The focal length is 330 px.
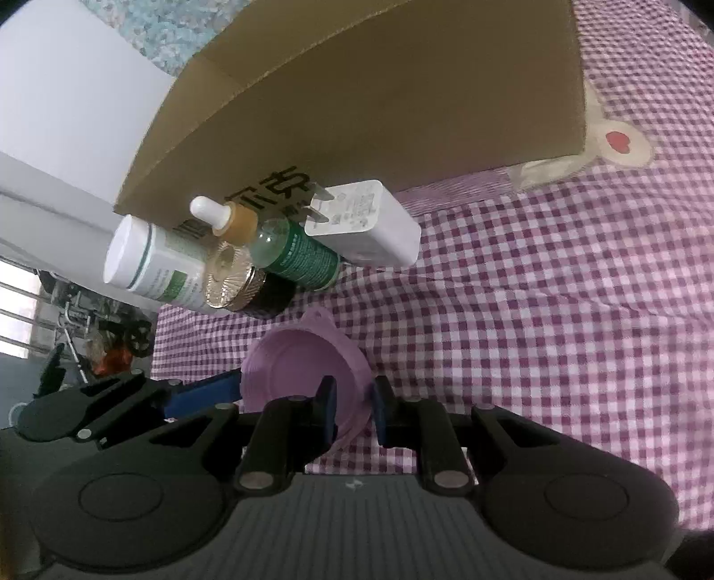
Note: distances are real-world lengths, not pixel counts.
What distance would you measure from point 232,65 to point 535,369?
39.8 centimetres

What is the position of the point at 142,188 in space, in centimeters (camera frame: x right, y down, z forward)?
(-14.0, -7.7, 18.0)

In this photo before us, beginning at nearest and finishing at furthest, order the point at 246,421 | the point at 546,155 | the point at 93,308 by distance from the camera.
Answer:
the point at 246,421, the point at 546,155, the point at 93,308

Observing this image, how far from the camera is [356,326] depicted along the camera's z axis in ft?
0.619

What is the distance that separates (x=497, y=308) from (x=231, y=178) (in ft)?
0.537

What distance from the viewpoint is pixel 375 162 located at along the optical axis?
0.167 meters

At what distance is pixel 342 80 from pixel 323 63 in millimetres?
11

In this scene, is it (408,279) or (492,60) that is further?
(408,279)

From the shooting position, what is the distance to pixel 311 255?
0.609 ft

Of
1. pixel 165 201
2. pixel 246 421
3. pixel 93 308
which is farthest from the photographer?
pixel 93 308

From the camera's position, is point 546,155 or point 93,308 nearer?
point 546,155

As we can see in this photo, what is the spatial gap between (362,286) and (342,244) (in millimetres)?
32

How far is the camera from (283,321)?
0.731 ft

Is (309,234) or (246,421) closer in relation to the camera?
(246,421)

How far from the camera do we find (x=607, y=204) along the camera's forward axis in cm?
12.4

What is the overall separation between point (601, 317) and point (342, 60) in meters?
0.151

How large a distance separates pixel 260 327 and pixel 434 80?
0.192 meters

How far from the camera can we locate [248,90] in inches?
4.50

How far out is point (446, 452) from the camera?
0.218 ft

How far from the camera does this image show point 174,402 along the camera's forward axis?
0.144 metres

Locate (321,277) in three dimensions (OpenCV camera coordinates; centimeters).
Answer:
(-2.0, -1.6, 19.8)

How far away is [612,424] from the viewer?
0.338 feet

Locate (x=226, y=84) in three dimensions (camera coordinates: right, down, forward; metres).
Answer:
(-0.146, -0.251, 0.300)
